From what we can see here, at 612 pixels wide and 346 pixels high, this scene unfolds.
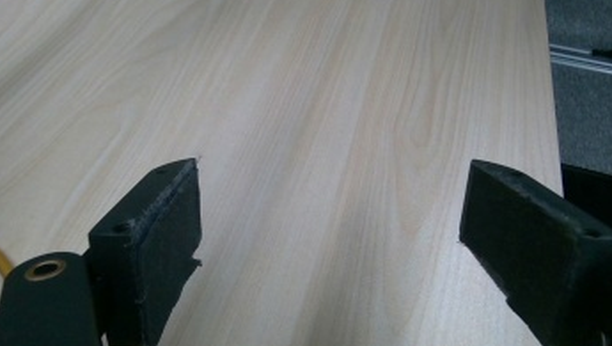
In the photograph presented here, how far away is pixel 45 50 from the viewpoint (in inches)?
9.53

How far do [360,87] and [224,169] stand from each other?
0.308 ft

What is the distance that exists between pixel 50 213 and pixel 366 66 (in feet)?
0.618

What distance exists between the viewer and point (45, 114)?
21.3 centimetres

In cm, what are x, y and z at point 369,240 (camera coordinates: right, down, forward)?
(2.8, 3.0, 17.4)

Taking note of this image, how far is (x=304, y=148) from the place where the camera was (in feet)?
0.662

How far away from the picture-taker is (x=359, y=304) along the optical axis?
159 mm

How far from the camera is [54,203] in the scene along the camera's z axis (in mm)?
182

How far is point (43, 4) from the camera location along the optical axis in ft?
0.886

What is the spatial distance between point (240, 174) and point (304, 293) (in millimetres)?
67

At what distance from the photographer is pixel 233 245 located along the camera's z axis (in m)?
0.172

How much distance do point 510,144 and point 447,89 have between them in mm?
47

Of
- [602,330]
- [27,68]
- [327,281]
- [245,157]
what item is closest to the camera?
[602,330]

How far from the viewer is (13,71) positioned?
0.757 ft

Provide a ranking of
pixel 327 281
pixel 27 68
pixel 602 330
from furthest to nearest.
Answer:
1. pixel 27 68
2. pixel 327 281
3. pixel 602 330

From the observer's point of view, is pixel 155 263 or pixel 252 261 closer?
pixel 155 263

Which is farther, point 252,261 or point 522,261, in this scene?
point 252,261

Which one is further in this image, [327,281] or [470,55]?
[470,55]

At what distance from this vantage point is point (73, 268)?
0.066 metres

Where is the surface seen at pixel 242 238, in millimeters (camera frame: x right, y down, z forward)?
(-29, 29, 174)

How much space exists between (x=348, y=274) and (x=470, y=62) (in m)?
0.159

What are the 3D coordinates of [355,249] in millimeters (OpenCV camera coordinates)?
(22, 34, 172)

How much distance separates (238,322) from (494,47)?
0.226m
